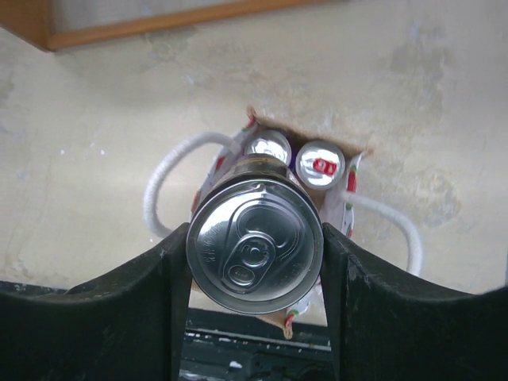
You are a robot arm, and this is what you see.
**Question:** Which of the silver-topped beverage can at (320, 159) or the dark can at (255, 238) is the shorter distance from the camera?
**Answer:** the dark can

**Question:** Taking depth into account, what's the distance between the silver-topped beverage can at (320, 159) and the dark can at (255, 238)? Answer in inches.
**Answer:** 8.9in

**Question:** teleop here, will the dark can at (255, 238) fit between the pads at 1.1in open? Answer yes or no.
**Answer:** no

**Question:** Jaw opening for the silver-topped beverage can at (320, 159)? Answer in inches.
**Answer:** 2.0in

